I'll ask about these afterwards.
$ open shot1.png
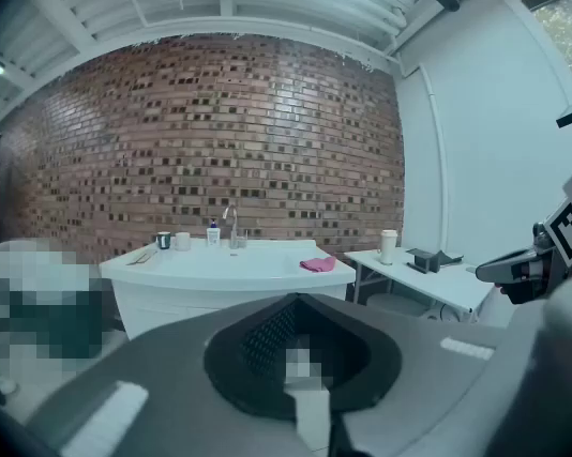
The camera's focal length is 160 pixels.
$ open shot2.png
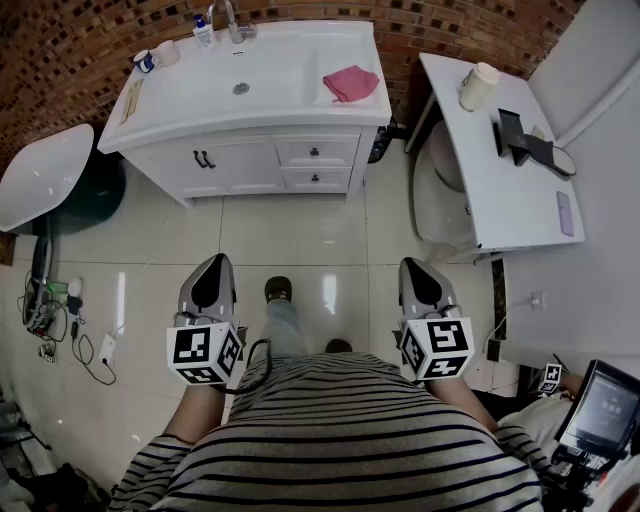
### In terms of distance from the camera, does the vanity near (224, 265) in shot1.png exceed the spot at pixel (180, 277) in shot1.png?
Yes

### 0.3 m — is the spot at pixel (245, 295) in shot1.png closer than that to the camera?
No

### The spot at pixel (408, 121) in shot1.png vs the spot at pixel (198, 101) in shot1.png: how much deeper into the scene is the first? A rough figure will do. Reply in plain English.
About 0.22 m further away.

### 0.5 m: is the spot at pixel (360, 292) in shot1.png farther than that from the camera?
Yes

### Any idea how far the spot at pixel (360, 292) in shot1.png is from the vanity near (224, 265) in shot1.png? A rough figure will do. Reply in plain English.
Close to 0.99 m.

